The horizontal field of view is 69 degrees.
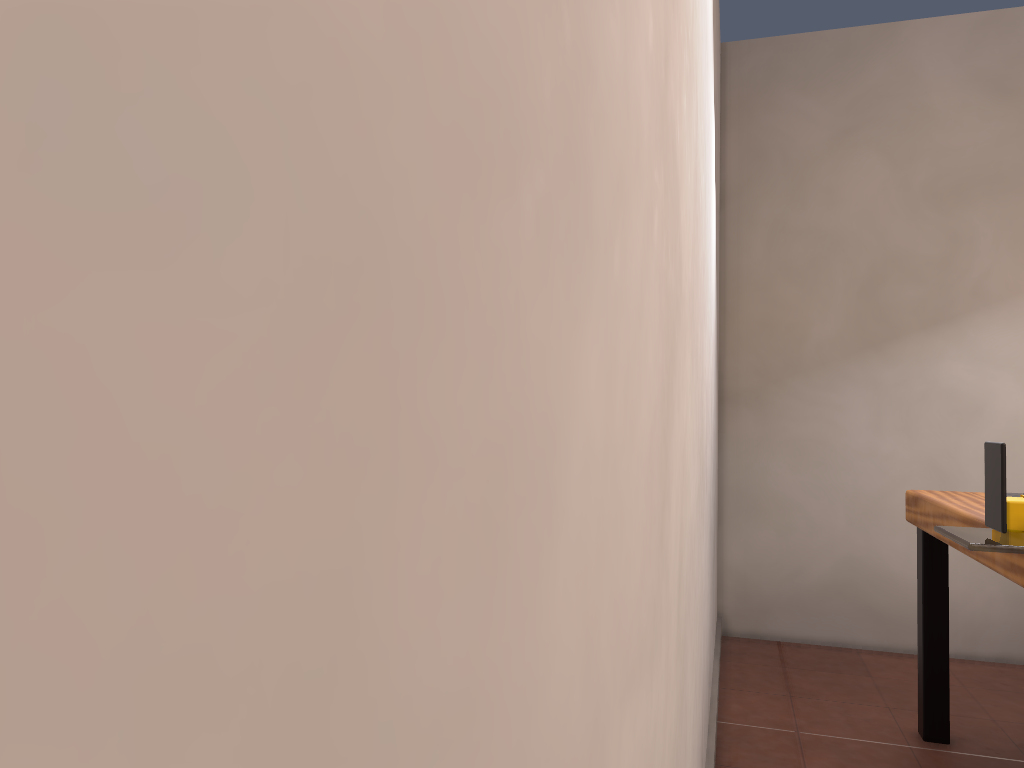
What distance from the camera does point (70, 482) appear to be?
0.226ft

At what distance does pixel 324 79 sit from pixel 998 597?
350.4cm

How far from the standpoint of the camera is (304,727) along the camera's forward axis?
4.22 inches

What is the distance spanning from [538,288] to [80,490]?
0.176 m

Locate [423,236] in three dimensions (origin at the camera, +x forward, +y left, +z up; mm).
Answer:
(147, 18, 29)

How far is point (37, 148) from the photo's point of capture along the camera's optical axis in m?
0.066

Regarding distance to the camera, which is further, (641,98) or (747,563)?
(747,563)

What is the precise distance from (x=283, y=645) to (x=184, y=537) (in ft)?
0.088

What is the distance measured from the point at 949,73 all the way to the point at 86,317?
3710 millimetres

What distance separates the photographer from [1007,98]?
2977mm

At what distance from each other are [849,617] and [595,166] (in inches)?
126.45

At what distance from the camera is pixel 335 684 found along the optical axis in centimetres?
11.5

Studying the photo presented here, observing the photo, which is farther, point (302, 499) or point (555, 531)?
point (555, 531)

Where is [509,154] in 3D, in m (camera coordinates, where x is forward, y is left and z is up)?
(0.204, 0.001, 0.063)

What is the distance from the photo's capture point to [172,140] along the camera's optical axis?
3.20 inches

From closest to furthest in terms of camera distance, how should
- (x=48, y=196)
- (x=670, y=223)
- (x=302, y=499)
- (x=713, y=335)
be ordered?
(x=48, y=196) < (x=302, y=499) < (x=670, y=223) < (x=713, y=335)

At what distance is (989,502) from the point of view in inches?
50.61

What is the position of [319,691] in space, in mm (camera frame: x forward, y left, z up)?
(111, 29, -46)

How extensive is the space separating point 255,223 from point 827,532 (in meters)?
3.341

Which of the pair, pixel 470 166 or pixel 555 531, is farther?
pixel 555 531

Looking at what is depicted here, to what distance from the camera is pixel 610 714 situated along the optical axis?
1.246 ft

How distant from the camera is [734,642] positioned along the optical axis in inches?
121.77

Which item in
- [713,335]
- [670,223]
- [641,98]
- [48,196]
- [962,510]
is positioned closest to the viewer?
[48,196]
